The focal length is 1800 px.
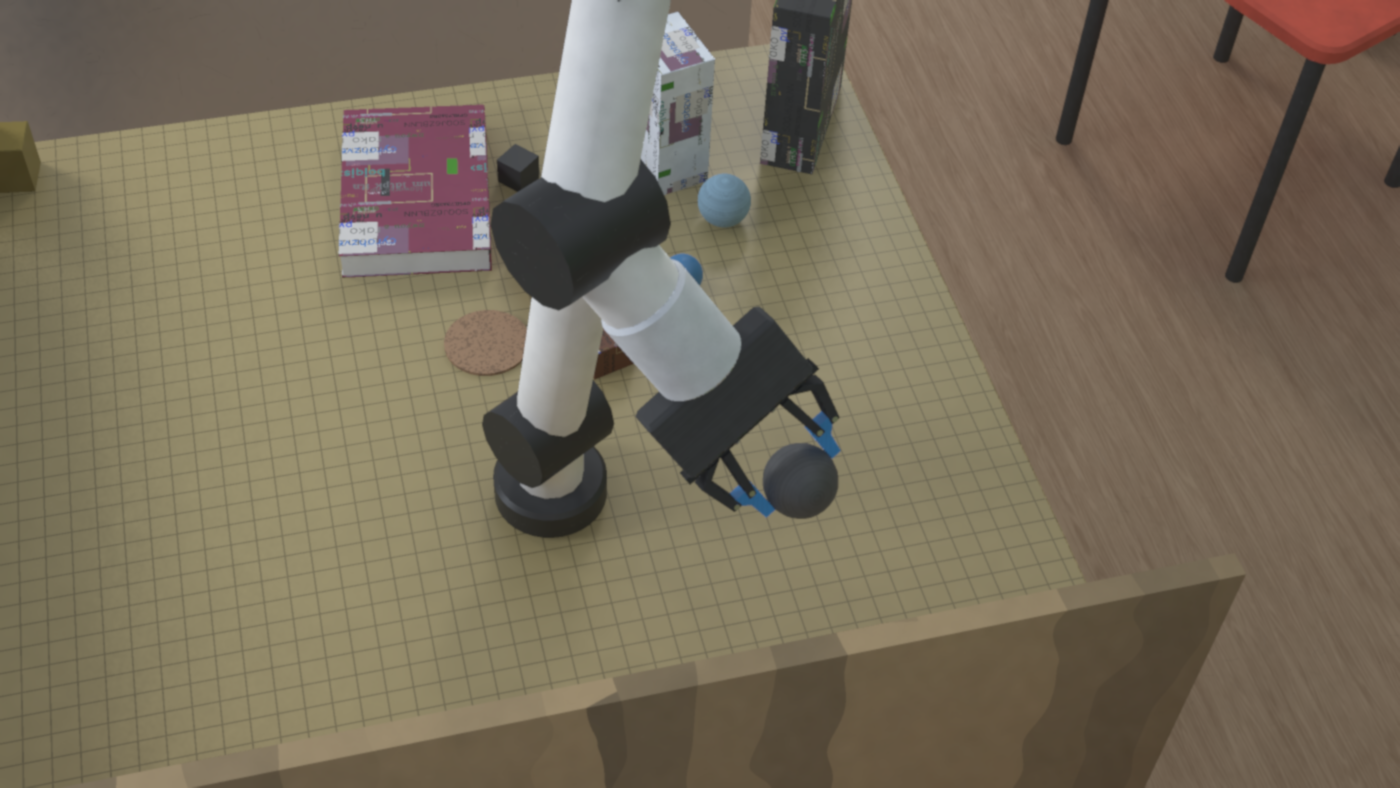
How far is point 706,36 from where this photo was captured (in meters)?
2.53

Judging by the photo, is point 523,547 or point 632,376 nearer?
point 523,547

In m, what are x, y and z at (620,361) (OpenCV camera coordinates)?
(-0.079, -0.032, 1.779)

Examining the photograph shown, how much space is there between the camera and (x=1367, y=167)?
2.97 m

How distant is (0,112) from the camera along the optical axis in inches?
91.84

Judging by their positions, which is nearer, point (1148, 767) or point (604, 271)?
point (604, 271)

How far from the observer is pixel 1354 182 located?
2.94m

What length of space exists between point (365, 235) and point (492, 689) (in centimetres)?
54.1

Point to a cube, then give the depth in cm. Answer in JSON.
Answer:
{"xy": [518, 168], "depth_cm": 192.5}

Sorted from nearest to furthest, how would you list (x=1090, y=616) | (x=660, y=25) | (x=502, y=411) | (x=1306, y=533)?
(x=660, y=25), (x=1090, y=616), (x=502, y=411), (x=1306, y=533)

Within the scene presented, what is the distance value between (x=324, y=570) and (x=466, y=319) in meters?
0.32

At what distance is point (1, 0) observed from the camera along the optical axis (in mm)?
2210

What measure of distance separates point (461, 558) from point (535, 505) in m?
0.08

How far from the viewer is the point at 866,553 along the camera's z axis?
1657mm

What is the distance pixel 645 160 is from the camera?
1946 millimetres

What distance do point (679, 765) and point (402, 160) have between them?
829mm

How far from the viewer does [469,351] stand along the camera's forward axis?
1.79m

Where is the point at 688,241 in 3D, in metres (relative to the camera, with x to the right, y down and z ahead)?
(-0.012, -0.162, 1.909)
